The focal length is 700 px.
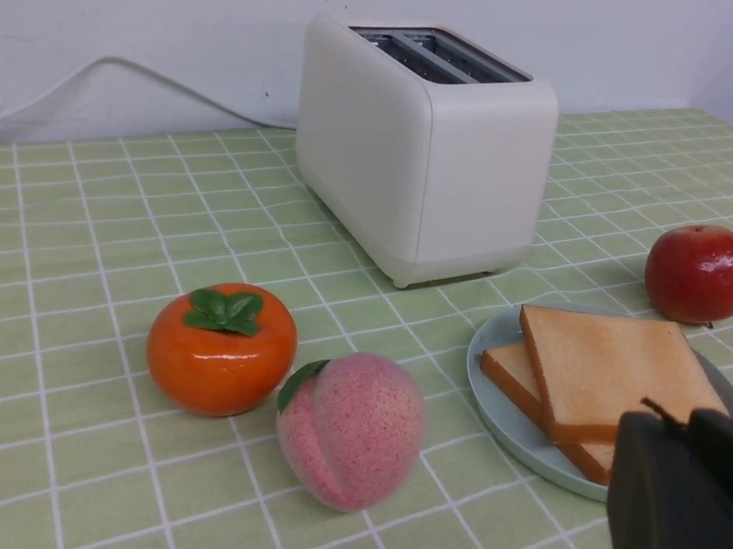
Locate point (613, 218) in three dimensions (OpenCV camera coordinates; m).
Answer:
(0.254, -0.058, 0.710)

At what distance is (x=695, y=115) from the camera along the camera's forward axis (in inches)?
42.65

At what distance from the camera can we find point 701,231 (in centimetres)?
53.0

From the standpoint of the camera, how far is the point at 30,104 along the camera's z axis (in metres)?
0.68

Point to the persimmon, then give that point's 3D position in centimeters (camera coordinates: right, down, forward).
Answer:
(220,346), at (-7.8, 3.9, 38.0)

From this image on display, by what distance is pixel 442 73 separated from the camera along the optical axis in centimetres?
51.3

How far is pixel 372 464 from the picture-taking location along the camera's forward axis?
338 millimetres

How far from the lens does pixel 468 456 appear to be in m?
0.41

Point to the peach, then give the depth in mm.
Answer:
(352, 431), 337 mm

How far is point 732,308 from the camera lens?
0.52 m

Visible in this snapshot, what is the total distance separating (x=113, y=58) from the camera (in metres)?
0.69

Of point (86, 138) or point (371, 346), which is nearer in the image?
point (371, 346)

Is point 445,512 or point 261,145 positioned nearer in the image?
point 445,512

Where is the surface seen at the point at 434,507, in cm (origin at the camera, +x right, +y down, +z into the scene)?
(3.7, 12.6, 37.6)

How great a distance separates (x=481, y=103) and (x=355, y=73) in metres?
0.11

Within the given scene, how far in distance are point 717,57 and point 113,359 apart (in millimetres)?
968

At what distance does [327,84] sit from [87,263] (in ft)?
0.76

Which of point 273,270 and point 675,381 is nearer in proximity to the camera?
point 675,381

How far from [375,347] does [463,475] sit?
118mm
